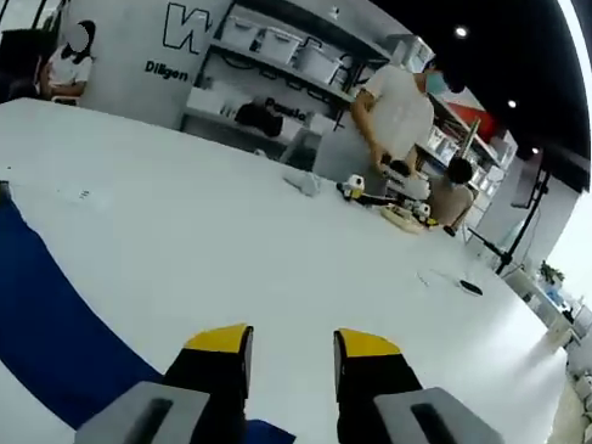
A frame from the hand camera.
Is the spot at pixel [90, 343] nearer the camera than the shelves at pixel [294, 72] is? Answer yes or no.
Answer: yes
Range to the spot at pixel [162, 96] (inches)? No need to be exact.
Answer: 79 inches
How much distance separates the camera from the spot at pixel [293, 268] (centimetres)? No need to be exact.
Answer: 41 centimetres
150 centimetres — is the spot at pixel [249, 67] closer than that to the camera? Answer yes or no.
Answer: no
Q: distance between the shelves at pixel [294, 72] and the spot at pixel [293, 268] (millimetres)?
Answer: 1775 millimetres
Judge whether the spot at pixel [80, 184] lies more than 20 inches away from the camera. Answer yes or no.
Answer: no
